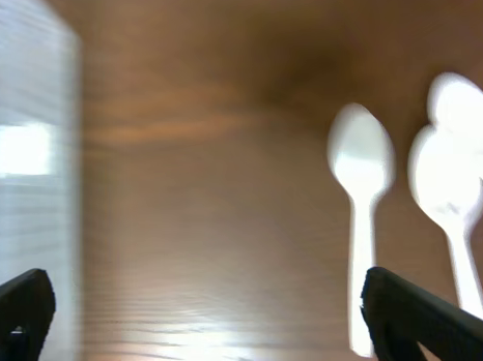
Prompt: Lateral offset, tool tip to the spoon at column 360, row 142?
Response: Right by 109 mm

Prompt: Tell me how much farther the gripper must advance to line up with the handle at column 362, row 243.
Response: 115 mm

Prompt: how much further forward from the gripper tips to the spoon at column 360, row 142
Response: 148 mm

Prompt: Where does the handle at column 362, row 243 sit, left or right, with respect to the gripper?
Response: Right

